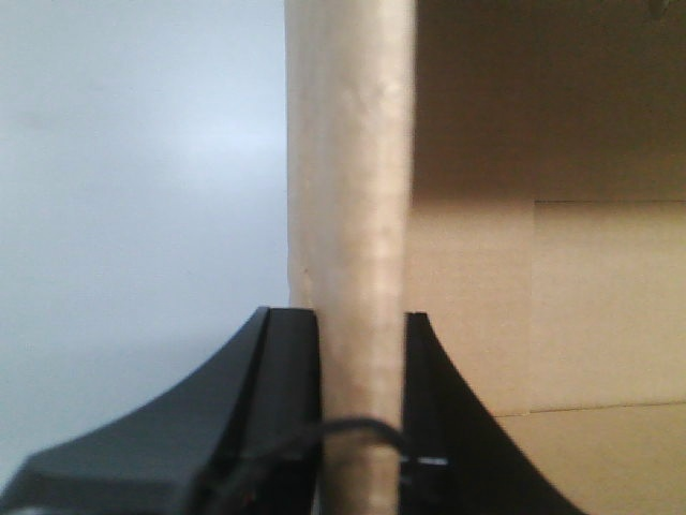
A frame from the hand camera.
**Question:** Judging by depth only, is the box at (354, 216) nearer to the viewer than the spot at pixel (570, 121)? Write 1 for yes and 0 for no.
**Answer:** 1

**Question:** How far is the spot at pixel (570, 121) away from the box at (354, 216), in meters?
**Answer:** It's about 0.300 m.

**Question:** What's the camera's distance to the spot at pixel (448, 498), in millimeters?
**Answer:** That's 64 mm.

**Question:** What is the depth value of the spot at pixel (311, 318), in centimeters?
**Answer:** The spot at pixel (311, 318) sits about 10.6 cm away.

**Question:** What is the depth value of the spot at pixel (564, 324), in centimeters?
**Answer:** Roughly 33.9 cm.

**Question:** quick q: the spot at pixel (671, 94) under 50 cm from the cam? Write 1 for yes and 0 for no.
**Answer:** 1

